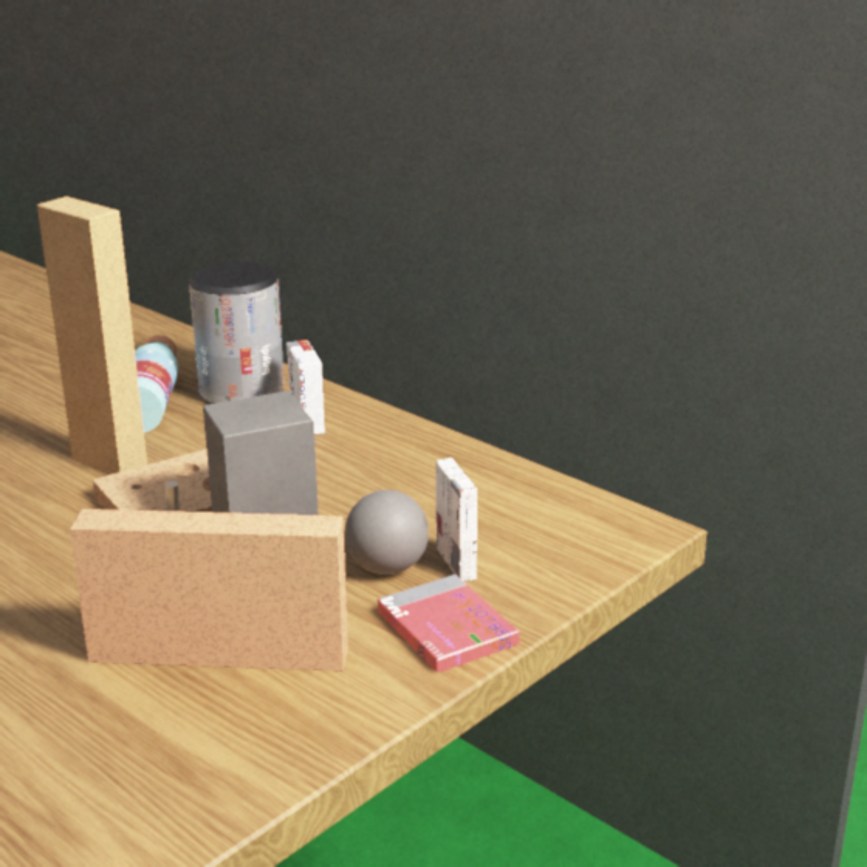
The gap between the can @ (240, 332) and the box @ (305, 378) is 2.2cm.
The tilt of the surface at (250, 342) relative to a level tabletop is 90 deg.
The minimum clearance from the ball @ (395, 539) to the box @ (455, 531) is 1.2cm.
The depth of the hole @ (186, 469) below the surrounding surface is 0.6cm.
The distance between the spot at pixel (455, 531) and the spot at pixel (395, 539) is 4.2cm.
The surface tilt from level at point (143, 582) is 90 deg.
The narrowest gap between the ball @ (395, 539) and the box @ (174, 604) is 6.9cm.
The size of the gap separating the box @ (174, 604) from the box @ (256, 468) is 9.1cm.
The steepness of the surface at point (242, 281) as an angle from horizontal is 2 deg.
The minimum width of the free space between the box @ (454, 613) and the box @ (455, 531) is 0.7cm.
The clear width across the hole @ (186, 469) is 2.0cm.
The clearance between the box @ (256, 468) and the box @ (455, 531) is 8.1cm.
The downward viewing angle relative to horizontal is 26 deg.
